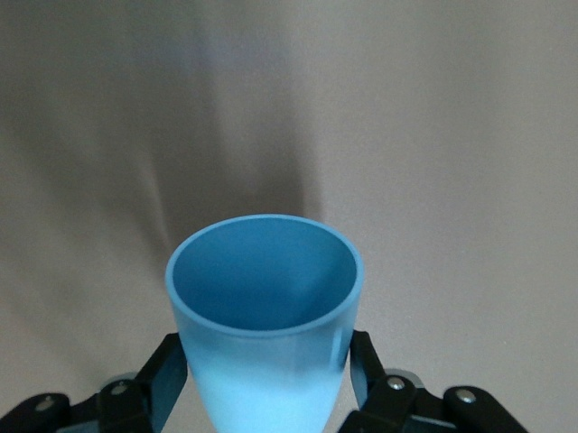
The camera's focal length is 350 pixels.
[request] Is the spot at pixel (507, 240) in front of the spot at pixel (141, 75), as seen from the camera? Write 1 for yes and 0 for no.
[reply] 0
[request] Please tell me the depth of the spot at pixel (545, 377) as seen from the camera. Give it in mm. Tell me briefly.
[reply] The z-distance from the camera to the spot at pixel (545, 377) is 239 mm.
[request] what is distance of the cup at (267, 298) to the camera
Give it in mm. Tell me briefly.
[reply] From the viewpoint of this photo, the cup at (267, 298) is 182 mm away.
